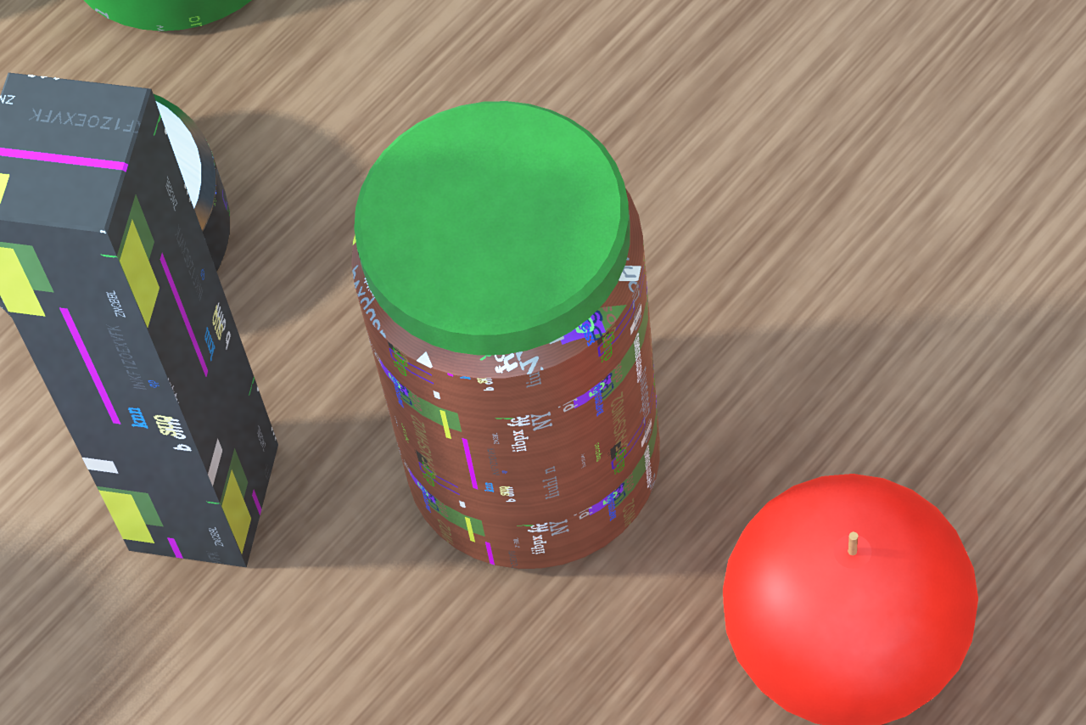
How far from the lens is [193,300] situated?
2.432 ft

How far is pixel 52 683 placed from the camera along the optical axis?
0.821 meters

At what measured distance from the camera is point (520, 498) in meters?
0.778

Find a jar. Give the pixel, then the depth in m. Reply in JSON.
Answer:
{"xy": [511, 331], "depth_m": 0.699}

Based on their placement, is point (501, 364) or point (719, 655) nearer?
point (501, 364)

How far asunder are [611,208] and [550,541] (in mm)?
133

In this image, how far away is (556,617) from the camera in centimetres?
81.9

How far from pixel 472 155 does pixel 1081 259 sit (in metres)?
0.242

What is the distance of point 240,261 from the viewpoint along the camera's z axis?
89.0 cm

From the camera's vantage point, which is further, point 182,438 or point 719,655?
point 719,655

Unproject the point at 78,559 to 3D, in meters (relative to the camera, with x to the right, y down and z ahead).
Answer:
(-0.147, 0.062, 0.841)

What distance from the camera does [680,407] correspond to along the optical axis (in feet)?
2.793

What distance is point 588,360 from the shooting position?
72.2 centimetres

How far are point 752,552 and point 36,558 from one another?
23.5 cm

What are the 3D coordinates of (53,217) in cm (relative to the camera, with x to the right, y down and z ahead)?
(-12.2, -3.6, 66.2)

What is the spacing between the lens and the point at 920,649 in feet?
2.450

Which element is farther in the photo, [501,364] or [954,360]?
[954,360]
